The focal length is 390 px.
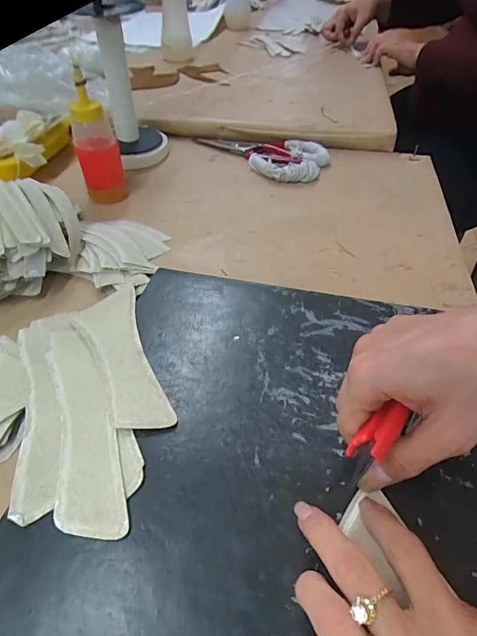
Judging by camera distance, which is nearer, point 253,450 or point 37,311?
point 253,450

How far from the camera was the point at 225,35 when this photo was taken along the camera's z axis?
3.494 feet

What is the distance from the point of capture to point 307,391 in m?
0.279

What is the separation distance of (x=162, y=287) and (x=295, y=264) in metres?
0.146

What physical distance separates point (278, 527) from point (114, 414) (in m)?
0.126

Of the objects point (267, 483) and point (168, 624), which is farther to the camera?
point (267, 483)

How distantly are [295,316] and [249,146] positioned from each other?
38.6cm

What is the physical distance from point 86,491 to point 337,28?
1.127 meters

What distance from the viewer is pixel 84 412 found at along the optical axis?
0.264 meters

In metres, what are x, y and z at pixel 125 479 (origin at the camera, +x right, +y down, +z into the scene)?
(-0.068, 0.097, 0.234)

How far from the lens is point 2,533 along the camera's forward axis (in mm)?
215

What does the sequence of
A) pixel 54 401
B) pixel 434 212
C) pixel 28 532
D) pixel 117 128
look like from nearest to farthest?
pixel 28 532 < pixel 54 401 < pixel 434 212 < pixel 117 128

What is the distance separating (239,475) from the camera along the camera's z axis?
239mm

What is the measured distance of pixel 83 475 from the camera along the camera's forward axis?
0.236 meters

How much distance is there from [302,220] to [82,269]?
0.257 m

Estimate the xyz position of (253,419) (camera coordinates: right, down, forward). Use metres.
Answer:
(0.010, 0.069, 0.265)

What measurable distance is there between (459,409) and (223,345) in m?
0.171

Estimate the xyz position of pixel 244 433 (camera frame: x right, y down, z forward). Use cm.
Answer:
(0.4, 7.6, 25.7)

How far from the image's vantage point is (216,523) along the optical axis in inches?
8.70

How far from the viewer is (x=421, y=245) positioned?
437 mm

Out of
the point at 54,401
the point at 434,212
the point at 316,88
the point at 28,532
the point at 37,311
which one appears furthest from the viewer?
the point at 316,88

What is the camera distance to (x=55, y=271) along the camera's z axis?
15.66 inches
